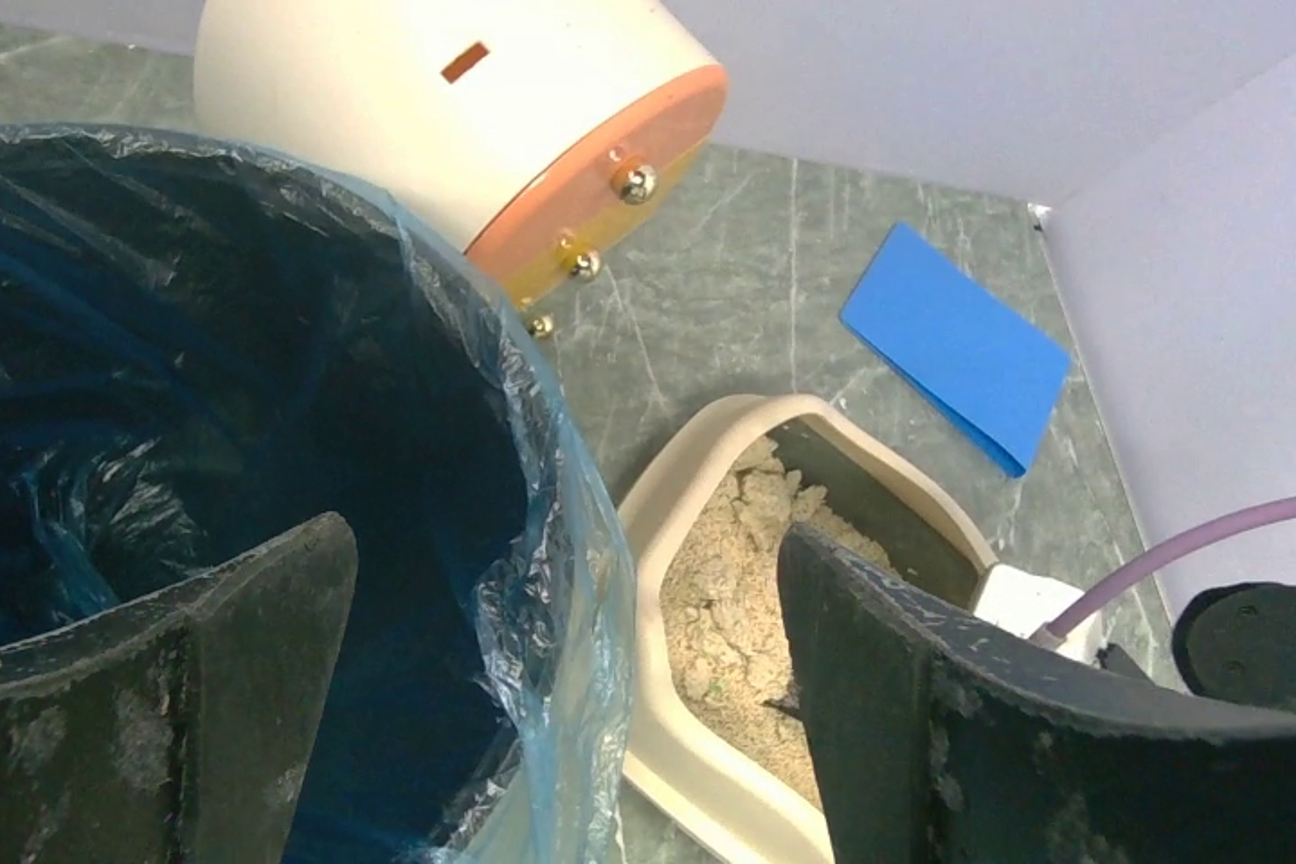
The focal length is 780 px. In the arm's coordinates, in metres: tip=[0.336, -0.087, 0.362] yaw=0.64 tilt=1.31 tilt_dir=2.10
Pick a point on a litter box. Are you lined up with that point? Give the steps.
Litter box: at (733, 805)
Spot straight below the gripper: (447, 612)
Offset right in the image ≈ 0.205 m
Offset up in the image ≈ -0.063 m
Image right, in the arm's axes = (cos(yaw), sin(yaw)) = (cos(0.64), sin(0.64)) = (0.802, 0.597)
Image up, in the arm's axes = (-sin(yaw), cos(yaw)) = (-0.597, 0.802)
Move = offset right × image right + offset up × image up = 0.205 × (0.802, 0.597) + (-0.063) × (-0.597, 0.802) = (0.202, 0.072) m
Goal = tip + move = (0.336, -0.087) + (0.202, 0.072) = (0.538, -0.015) m
Length of the move = √(0.202² + 0.072²) = 0.214 m
Lined up (within 0.02 m)? 0.214 ≥ 0.02, so no
